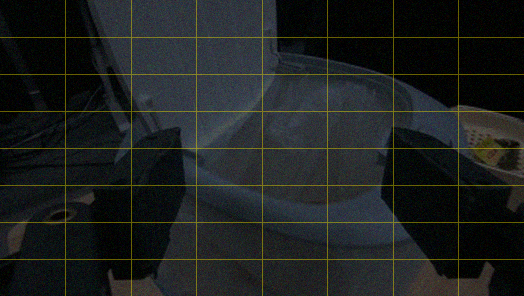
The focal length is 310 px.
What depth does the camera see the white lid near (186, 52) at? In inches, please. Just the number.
8.3
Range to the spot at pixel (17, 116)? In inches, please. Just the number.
75.0
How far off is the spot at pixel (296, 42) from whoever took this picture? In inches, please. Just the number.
111.2
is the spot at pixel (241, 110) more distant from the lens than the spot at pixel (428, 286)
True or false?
False
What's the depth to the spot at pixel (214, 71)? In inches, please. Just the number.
9.3
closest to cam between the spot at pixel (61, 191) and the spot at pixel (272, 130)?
spot at pixel (272, 130)
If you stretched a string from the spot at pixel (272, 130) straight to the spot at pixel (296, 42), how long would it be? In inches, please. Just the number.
106.1
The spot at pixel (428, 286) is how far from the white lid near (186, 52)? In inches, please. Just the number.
15.0
